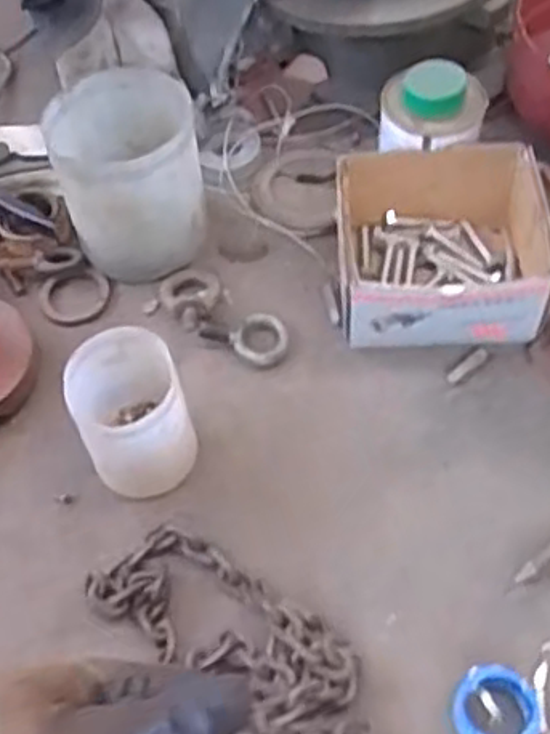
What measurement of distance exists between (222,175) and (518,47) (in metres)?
0.28

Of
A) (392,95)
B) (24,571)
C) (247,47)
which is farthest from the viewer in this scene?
(247,47)

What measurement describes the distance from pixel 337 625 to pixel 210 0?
1.813 feet

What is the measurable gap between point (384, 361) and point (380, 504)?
123 millimetres

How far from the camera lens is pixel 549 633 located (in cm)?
58.7

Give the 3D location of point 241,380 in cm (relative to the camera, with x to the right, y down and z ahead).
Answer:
(-2.6, 1.1, 71.5)

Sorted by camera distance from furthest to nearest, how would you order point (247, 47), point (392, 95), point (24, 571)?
1. point (247, 47)
2. point (392, 95)
3. point (24, 571)

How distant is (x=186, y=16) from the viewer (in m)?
0.83

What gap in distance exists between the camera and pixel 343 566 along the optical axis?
620 mm

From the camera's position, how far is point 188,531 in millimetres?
644

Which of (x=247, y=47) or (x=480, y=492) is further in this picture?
(x=247, y=47)

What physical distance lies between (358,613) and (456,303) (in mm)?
227

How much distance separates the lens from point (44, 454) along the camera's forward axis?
2.262ft

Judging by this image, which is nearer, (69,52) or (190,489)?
(190,489)

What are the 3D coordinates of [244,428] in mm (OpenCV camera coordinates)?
(-23, 47, 696)

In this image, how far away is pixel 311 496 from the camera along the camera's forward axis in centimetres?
65.6

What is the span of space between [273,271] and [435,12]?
25.9 cm

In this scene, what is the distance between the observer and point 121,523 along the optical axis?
2.135ft

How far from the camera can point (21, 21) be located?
3.205 ft

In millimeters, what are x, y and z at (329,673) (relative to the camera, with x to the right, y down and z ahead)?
(32, 184, 562)

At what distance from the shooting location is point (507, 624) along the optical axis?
0.59m

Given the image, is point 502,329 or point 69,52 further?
point 69,52

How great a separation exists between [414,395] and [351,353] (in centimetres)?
5.9
